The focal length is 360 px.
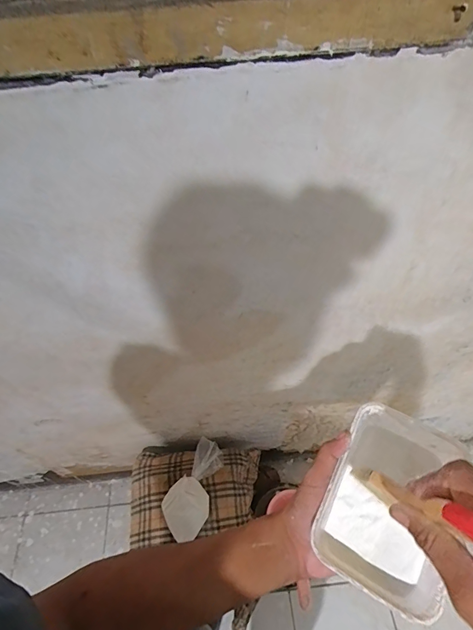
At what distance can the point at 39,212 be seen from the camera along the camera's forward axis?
436mm

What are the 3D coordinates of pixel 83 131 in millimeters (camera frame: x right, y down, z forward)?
(-161, -193, 382)

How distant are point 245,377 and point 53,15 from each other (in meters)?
0.684

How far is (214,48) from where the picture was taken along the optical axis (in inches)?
13.32

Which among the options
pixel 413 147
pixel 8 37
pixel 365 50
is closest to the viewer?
pixel 8 37

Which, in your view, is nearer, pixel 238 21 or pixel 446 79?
pixel 238 21

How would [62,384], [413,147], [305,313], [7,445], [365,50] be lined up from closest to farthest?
[365,50]
[413,147]
[305,313]
[62,384]
[7,445]

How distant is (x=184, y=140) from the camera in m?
0.397

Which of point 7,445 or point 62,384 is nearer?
point 62,384

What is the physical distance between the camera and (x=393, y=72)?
0.370m

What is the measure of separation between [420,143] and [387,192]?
0.217ft

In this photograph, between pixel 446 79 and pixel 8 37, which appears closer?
pixel 8 37

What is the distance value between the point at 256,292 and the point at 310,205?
185 millimetres

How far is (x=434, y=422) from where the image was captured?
1171 mm

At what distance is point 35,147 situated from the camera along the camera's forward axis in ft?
1.246

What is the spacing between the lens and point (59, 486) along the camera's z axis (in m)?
1.302

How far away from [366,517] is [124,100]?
0.485 metres

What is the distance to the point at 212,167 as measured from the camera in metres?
0.420

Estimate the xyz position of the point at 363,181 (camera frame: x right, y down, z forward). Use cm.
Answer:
(16.0, -16.8, 46.0)

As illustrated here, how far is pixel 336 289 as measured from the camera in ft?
2.019

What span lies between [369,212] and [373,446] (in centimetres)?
30.4

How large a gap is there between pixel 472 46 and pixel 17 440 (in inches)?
46.33

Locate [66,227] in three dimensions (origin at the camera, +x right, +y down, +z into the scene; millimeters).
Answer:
(-219, -113, 468)
